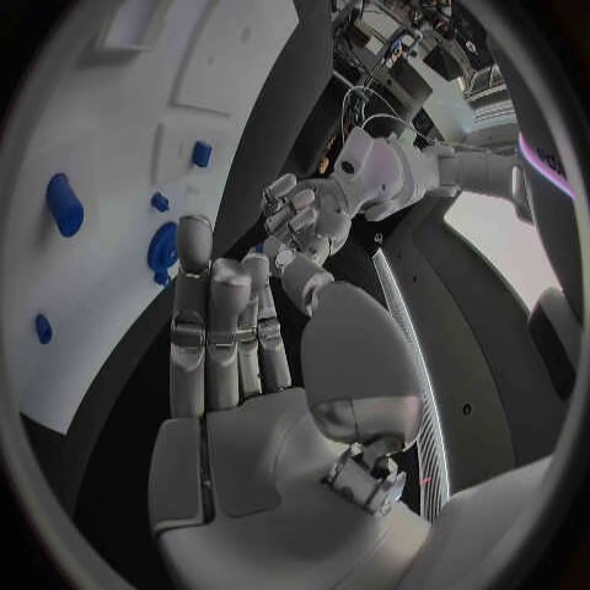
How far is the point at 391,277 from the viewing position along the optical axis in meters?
2.343

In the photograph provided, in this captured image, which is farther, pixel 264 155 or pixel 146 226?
pixel 264 155

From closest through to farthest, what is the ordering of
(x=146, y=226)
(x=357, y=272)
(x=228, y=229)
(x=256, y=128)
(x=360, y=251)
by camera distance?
1. (x=146, y=226)
2. (x=256, y=128)
3. (x=228, y=229)
4. (x=357, y=272)
5. (x=360, y=251)

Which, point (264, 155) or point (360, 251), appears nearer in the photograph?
point (264, 155)

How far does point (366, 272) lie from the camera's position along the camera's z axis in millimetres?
2351

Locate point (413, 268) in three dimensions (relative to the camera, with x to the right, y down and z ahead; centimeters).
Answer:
(176.0, -29.5, 197.7)

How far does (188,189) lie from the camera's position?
178 mm

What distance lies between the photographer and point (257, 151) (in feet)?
1.008

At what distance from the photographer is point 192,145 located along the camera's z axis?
134 millimetres

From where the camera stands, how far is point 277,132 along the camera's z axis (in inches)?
12.88

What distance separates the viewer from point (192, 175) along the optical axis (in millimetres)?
168

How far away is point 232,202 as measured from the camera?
1.156 feet

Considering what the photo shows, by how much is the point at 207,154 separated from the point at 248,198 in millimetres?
315

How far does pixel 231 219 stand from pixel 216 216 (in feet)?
0.330

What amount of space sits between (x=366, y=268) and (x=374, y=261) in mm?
658

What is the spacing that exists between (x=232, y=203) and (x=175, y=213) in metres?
0.200

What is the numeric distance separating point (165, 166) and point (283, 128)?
34.3cm

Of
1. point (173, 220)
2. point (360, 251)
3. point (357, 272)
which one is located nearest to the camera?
point (173, 220)

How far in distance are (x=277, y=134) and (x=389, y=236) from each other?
3.111m

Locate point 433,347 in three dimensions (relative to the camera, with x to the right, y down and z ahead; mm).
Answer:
(1531, 457, 1347)

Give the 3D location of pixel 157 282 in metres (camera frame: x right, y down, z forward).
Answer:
(-0.195, -0.014, 0.197)

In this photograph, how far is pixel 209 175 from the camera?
0.203 metres
